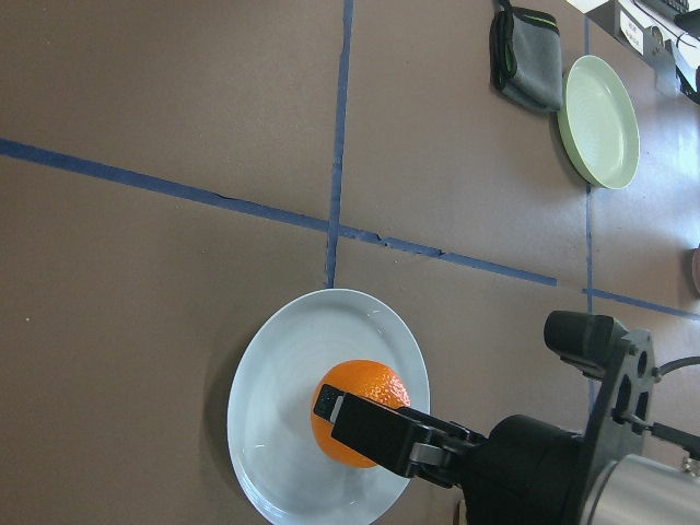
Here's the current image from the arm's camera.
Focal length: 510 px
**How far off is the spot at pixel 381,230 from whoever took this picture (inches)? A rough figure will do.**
18 in

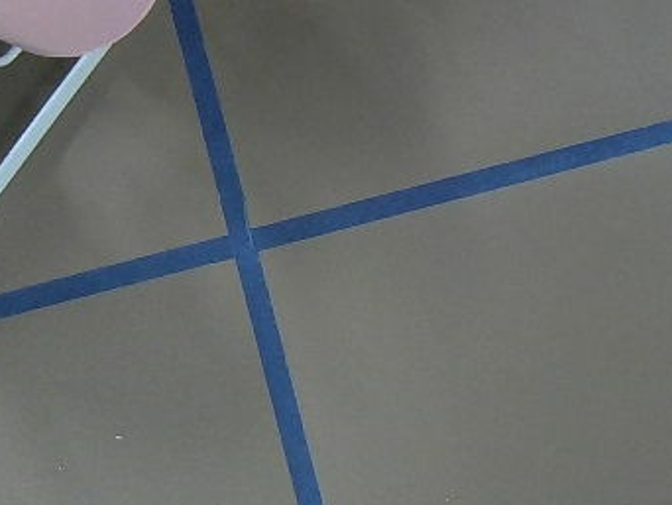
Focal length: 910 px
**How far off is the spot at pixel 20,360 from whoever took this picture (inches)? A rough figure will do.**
15 in

